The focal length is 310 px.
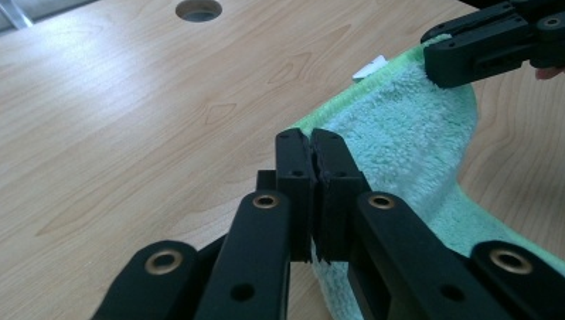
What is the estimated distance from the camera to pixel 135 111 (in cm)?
24.2

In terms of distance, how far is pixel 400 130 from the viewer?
0.462ft

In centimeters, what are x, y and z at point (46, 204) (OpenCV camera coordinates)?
(-14.9, 2.8, 19.3)

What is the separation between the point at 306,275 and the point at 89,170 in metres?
0.160

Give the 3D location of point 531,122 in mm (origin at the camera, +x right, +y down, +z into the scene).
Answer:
(217, -33, 262)

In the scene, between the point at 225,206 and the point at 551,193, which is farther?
the point at 551,193

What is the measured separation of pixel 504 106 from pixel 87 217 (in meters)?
0.341

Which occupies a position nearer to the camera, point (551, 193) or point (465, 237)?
point (465, 237)

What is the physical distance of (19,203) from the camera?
0.193 metres

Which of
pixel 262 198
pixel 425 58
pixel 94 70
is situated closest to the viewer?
pixel 262 198

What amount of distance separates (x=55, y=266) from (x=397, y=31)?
0.358 meters

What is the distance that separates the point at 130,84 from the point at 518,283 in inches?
11.05

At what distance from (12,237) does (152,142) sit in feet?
0.318

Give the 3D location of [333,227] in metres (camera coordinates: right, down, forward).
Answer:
(0.013, 0.017, 0.077)

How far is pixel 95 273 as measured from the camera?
17.2 cm

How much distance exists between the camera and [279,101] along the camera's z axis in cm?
25.8

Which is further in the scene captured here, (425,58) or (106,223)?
(106,223)

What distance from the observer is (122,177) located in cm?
20.8

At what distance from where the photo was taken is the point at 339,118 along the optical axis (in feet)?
0.386

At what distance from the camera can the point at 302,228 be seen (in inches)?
3.25

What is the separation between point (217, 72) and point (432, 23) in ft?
0.831

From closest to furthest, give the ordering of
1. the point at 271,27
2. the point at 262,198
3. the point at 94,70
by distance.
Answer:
the point at 262,198, the point at 94,70, the point at 271,27

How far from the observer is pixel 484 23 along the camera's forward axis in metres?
0.143
